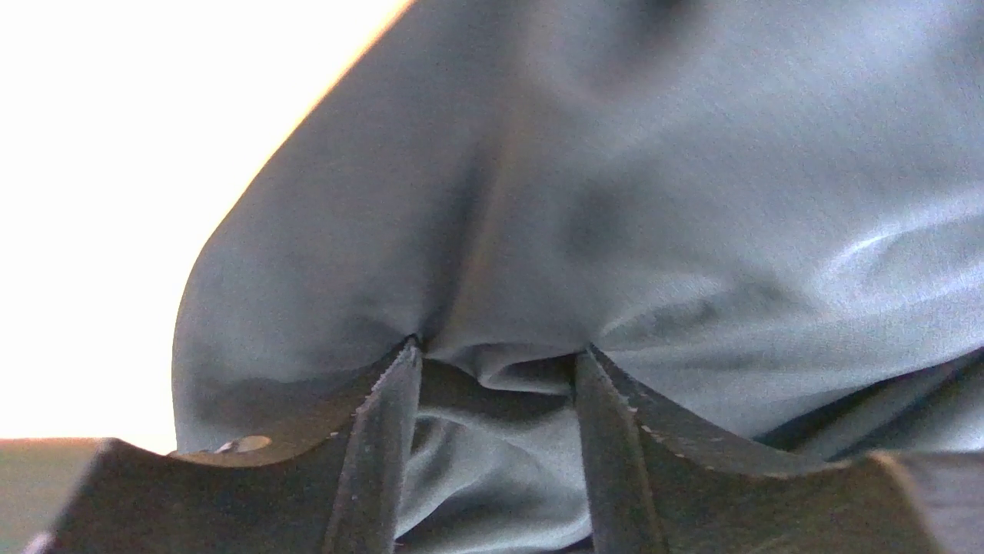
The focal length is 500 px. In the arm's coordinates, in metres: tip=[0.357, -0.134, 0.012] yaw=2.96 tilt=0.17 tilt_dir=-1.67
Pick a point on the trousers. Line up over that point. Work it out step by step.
Trousers: pixel (693, 173)
Where the gripper would land: (496, 345)
Error right in the image ≈ 0.044 m
Error up in the image ≈ 0.057 m
Image right, in the arm's axes = (cos(yaw), sin(yaw)) = (cos(2.96), sin(2.96)) = (-0.984, 0.181)
Image up, in the arm's axes = (-sin(yaw), cos(yaw)) = (-0.181, -0.984)
Move = error right · image right + error up · image up = 0.044 · (-0.984, 0.181) + 0.057 · (-0.181, -0.984) = (-0.054, -0.048) m
Goal = tip + move = (0.357, -0.134) + (-0.054, -0.048) = (0.303, -0.182) m
Length of the move = √((-0.054)² + (-0.048)²) = 0.072 m
Lined up before the move (within 0.02 m)? 0.072 ≥ 0.02, so no
